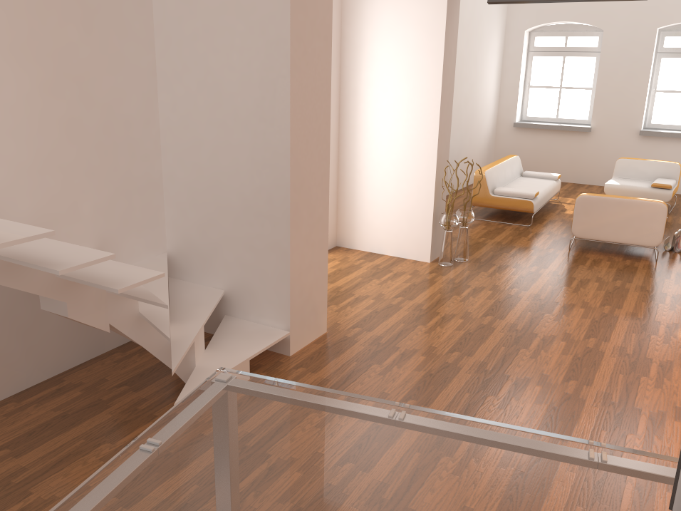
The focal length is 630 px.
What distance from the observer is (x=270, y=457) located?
203 cm

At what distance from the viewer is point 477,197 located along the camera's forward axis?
8.39 meters

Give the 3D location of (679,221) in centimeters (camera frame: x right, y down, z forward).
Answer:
(463, -47, 867)

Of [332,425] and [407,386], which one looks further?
[407,386]

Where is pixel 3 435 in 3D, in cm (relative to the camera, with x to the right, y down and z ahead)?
(-183, 97, 341)

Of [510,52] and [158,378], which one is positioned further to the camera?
[510,52]

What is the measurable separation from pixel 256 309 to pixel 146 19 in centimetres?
211

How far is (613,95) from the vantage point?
10.7 m

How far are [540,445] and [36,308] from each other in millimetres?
3087

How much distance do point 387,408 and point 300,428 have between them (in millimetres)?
347

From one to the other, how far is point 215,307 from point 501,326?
7.39ft

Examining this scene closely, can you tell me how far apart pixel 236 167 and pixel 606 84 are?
28.3ft

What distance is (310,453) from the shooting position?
2055mm

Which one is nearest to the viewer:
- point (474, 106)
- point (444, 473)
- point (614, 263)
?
point (444, 473)

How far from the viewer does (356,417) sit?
2270 millimetres

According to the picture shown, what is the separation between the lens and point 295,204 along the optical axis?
163 inches

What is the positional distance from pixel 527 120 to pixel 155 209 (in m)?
9.00

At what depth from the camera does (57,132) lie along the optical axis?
379 cm

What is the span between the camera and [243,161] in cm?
420

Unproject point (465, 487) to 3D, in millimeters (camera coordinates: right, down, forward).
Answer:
(377, 700, 1909)

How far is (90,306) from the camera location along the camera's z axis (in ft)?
11.1

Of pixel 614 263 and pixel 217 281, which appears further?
pixel 614 263

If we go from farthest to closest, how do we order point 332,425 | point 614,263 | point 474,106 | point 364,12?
point 474,106, point 614,263, point 364,12, point 332,425
